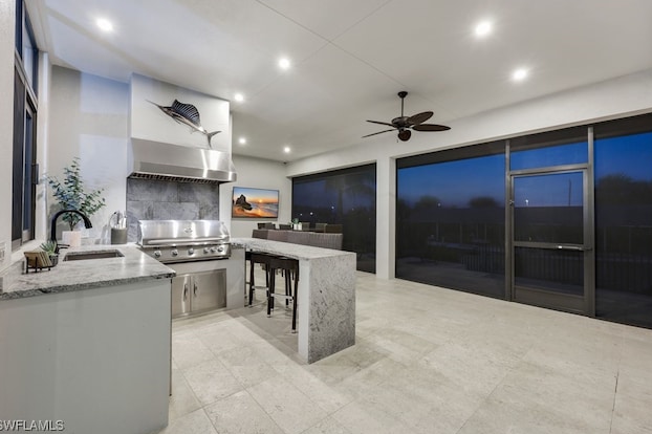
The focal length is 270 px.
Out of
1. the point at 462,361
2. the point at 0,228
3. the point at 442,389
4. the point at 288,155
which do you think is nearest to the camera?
the point at 0,228

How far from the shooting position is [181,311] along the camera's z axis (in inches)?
129

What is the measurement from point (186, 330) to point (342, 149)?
5154 mm

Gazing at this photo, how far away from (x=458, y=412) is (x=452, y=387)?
28cm

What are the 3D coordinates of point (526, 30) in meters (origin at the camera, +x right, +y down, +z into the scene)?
(1.82, -1.69, 2.46)

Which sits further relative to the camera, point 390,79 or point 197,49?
point 390,79

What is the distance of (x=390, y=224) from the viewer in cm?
581

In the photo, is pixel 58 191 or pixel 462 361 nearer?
pixel 462 361

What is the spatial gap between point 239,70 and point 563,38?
333 cm

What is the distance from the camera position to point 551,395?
1.98m

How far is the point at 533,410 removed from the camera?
182 centimetres

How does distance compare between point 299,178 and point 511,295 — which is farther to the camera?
point 299,178

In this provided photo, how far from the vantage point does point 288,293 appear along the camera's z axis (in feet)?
12.9

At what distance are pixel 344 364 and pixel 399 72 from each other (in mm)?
3192

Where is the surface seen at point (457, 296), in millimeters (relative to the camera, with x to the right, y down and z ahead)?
(2184, 1309, 4548)

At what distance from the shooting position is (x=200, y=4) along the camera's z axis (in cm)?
226

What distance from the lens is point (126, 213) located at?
358 cm

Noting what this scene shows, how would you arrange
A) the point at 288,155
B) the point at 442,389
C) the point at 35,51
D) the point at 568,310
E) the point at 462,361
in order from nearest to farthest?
1. the point at 442,389
2. the point at 462,361
3. the point at 35,51
4. the point at 568,310
5. the point at 288,155

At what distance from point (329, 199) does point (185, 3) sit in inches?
218

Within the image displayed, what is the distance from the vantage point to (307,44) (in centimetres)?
275

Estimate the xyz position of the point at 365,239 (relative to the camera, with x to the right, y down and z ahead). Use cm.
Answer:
(94, 53, 654)

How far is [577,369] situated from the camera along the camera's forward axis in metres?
2.33

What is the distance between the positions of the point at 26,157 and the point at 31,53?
3.61 ft
